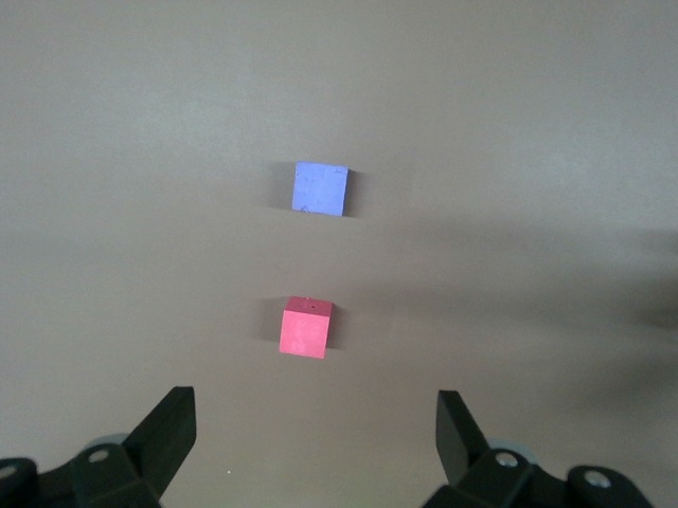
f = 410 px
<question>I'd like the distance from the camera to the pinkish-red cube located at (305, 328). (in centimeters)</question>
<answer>52.9</answer>
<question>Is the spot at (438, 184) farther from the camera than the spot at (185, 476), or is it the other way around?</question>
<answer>spot at (185, 476)</answer>
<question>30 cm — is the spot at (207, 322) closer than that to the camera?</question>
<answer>No</answer>
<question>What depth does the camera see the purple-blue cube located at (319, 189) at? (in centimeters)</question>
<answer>49.1</answer>
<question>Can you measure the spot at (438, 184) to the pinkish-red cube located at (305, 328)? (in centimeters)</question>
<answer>25.8</answer>
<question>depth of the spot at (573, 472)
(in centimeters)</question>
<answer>10.0</answer>
